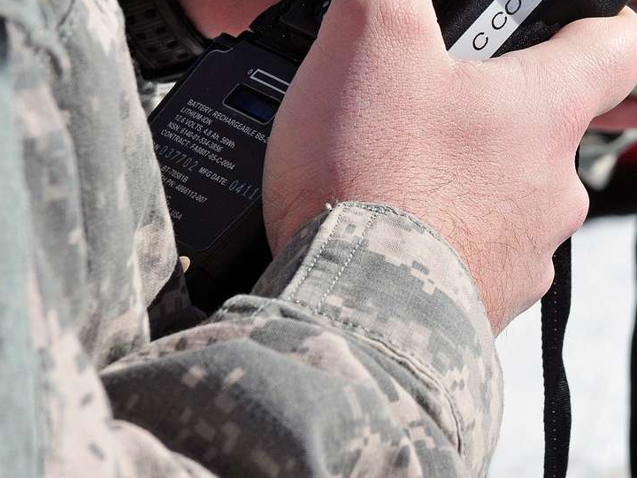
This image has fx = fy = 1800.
The distance from the camera to the uniform cuff at (402, 310) comes out to 58.1 cm.
The distance from the camera to the point at (191, 94) comes out to 70.4 cm.
The distance from the camera to the point at (162, 352) comes out to 56.1 cm.
The distance from the camera to the point at (291, 41) comes out to 71.1 cm.
